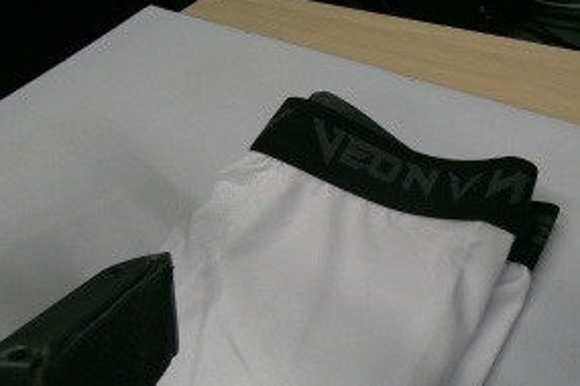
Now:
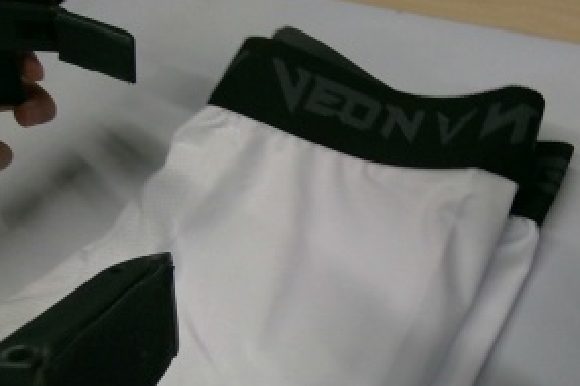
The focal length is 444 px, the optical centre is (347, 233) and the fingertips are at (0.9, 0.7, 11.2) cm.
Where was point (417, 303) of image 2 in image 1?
[432, 327]
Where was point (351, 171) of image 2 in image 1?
[376, 217]
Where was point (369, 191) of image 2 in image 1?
[391, 234]
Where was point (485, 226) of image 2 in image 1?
[487, 269]
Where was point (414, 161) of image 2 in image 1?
[429, 212]
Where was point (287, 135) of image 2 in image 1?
[323, 182]
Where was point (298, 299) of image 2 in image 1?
[328, 322]
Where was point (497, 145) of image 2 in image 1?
[499, 203]
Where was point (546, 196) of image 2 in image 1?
[537, 246]
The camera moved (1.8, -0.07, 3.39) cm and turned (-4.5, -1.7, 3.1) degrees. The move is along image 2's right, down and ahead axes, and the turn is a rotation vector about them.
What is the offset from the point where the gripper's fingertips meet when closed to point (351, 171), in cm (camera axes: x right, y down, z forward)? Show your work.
In image 1: (376, 217)
Lens distortion: small
Corrected for the turn = (376, 217) rotated by (4.5, 1.7, -3.1) degrees = (388, 180)
Shift in x = 388 − 351 = 37 px
Pixels from centre = 388 − 347 = 41 px
Depth = (focal length × move right − pixels from centre × move ahead) ÷ shift = (444 × 1.8 − 41 × 3.39) ÷ 37 = (799.2 − 138.99) ÷ 37 = 660.21 ÷ 37 = 17.8 cm
Right of the camera = (x − centre x) × depth ÷ focal length = (351 − 347) × 17.8 ÷ 444 = 0.2 cm
Down from the camera = (y − centre y) × depth ÷ focal length = (171 − 233) × 17.8 ÷ 444 = -2.5 cm
Offset = (right, down, depth) − fingertips = (0.2, -2.5, 17.8) − (0.9, 0.7, 11.2) = (-0.7, -3.2, 6.6) cm
Between the fingers? no
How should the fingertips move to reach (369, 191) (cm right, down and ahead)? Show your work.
In image 1: (391, 234)
Lens distortion: small
Corrected for the turn = (391, 234) rotated by (4.5, 1.7, -3.1) degrees = (404, 196)
Shift in x = 404 − 369 = 35 px
Pixels from centre = 404 − 347 = 57 px
Depth = (focal length × move right − pixels from centre × move ahead) ÷ shift = (444 × 1.8 − 57 × 3.39) ÷ 35 = (799.2 − 193.23) ÷ 35 = 605.97 ÷ 35 = 17.3 cm
Right of the camera = (x − centre x) × depth ÷ focal length = (369 − 347) × 17.3 ÷ 444 = 0.9 cm
Down from the camera = (y − centre y) × depth ÷ focal length = (191 − 233) × 17.3 ÷ 444 = -1.6 cm
Offset = (right, down, depth) − fingertips = (0.9, -1.6, 17.3) − (0.9, 0.7, 11.2) = (0.0, -2.3, 6.1) cm
Between the fingers? no
